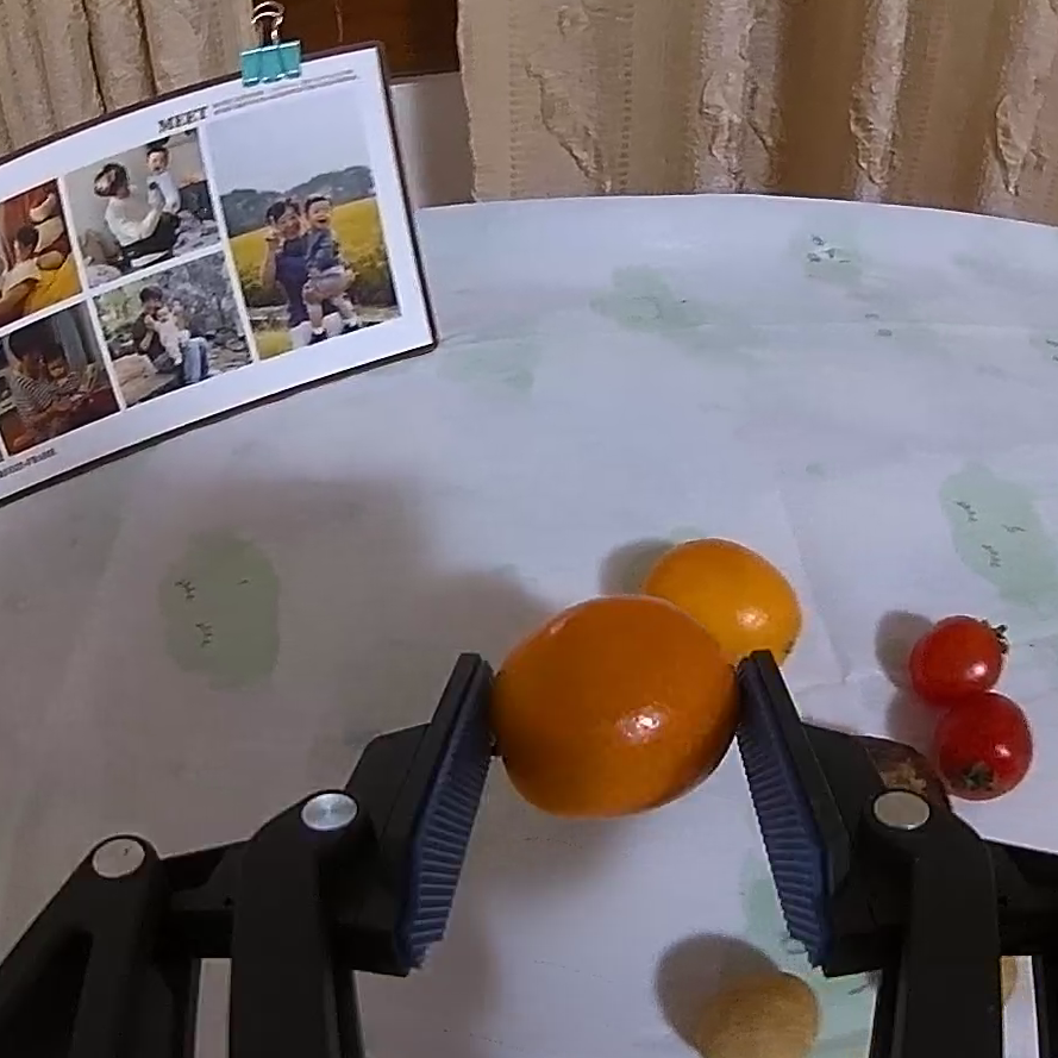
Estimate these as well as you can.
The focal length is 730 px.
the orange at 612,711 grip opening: 4 centimetres
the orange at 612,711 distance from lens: 11 centimetres
